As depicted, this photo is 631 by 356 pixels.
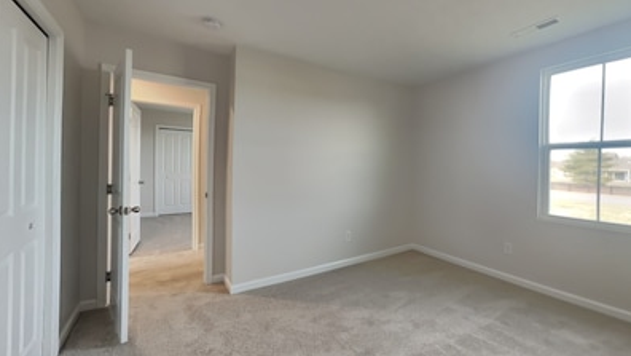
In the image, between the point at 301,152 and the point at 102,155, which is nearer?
the point at 102,155

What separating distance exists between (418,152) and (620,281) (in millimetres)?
2556

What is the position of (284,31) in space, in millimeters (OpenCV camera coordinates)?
(-233, -1300, 2687)

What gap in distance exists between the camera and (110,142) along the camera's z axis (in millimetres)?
2724

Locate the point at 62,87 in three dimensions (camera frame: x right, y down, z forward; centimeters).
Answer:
(-164, -61, 221)

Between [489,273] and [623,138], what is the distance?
73.2 inches

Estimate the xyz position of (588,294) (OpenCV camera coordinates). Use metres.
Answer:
(2.49, 1.05, 2.47)

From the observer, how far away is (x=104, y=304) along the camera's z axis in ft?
9.39

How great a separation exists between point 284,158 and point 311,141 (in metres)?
0.39

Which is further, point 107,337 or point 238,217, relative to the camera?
point 238,217

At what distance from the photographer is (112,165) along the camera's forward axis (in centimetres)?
263

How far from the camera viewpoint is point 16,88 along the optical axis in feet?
5.57

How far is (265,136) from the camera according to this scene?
3.19m

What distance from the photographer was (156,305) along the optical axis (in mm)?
2822

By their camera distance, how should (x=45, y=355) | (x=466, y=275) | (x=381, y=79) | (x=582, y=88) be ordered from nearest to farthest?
(x=45, y=355) → (x=582, y=88) → (x=466, y=275) → (x=381, y=79)

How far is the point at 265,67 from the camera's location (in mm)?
3153

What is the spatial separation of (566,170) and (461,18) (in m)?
1.79

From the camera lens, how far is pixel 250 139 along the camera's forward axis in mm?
3120

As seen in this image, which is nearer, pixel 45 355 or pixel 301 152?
pixel 45 355

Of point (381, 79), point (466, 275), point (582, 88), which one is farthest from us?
point (381, 79)

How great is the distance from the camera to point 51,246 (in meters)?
2.11

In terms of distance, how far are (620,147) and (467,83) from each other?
65.9 inches

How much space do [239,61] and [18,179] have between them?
189cm
